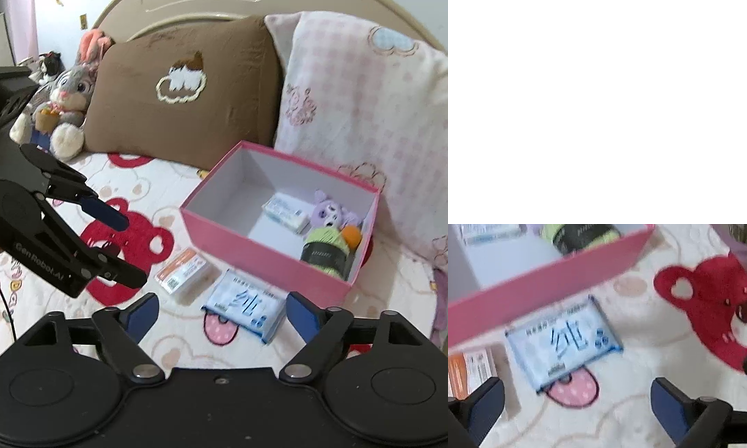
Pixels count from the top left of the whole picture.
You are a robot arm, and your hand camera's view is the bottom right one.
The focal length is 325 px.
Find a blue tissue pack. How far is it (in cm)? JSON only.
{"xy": [565, 342], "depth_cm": 39.2}
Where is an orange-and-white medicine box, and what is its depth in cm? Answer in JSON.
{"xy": [476, 372], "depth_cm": 35.1}
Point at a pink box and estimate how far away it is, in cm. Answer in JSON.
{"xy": [528, 296], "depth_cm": 36.3}
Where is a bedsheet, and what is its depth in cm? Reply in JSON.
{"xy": [701, 283], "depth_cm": 47.8}
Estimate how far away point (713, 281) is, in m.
0.483
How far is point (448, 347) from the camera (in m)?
0.372
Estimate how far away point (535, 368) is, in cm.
37.7
